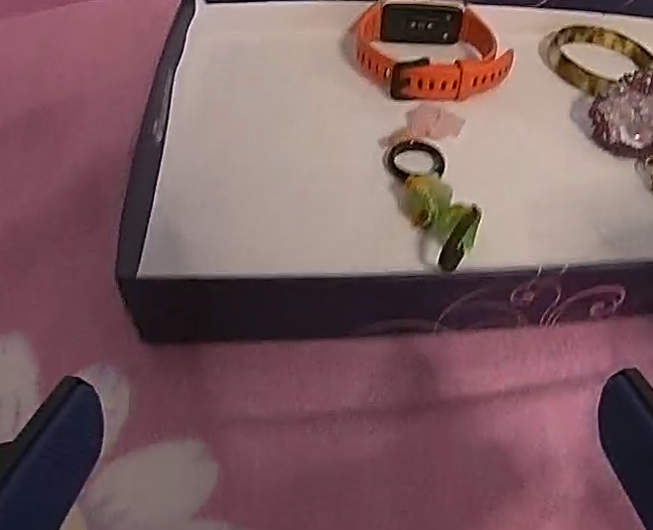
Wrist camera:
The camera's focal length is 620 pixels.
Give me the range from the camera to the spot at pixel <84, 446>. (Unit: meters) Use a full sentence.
Looking through the camera, the spot at pixel <84, 446> is about 0.104 metres away.

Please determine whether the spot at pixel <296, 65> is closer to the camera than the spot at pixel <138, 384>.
No.

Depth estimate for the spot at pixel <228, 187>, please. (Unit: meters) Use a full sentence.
The spot at pixel <228, 187> appears at a camera distance of 0.221 metres.

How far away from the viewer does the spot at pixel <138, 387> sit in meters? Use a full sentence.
From the viewpoint of this photo, the spot at pixel <138, 387> is 0.171 metres away.

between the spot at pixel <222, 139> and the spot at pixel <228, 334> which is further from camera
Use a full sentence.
Looking at the spot at pixel <222, 139> and the spot at pixel <228, 334>, the one further back is the spot at pixel <222, 139>.

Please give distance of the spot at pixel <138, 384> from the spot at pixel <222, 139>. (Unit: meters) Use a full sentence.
The actual distance between the spot at pixel <138, 384> and the spot at pixel <222, 139> is close to 0.108 metres.

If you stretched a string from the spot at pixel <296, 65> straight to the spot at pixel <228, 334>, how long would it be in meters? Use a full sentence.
Measured point to point, the spot at pixel <296, 65> and the spot at pixel <228, 334> are 0.147 metres apart.

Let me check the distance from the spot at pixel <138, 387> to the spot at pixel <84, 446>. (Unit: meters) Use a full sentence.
The distance from the spot at pixel <138, 387> to the spot at pixel <84, 446> is 0.068 metres.

